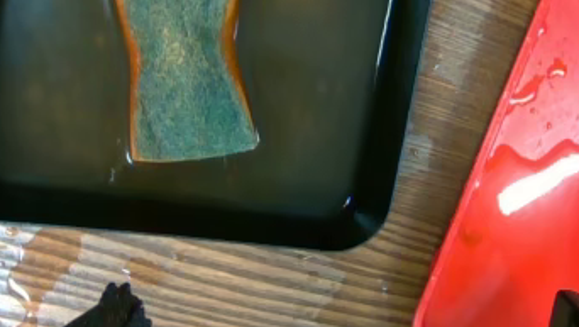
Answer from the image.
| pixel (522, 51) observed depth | 11.3in |
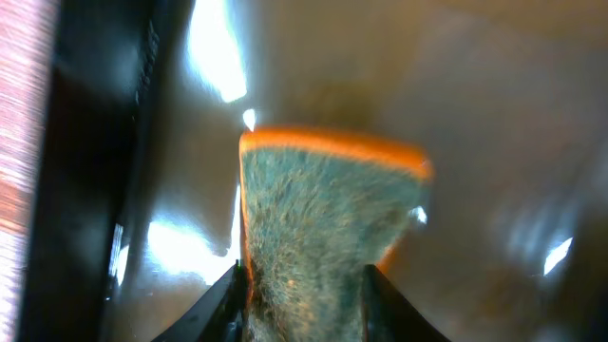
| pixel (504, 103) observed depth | 3.9in |
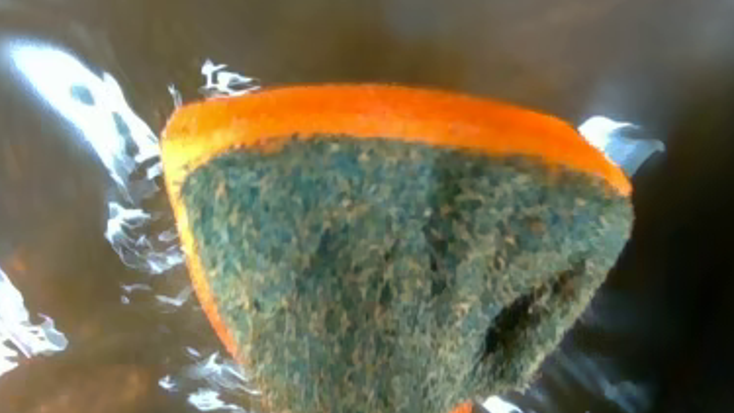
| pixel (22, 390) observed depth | 5.1in |
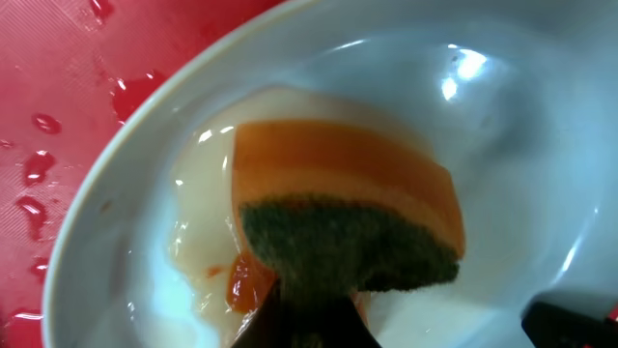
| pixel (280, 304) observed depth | 2.8in |
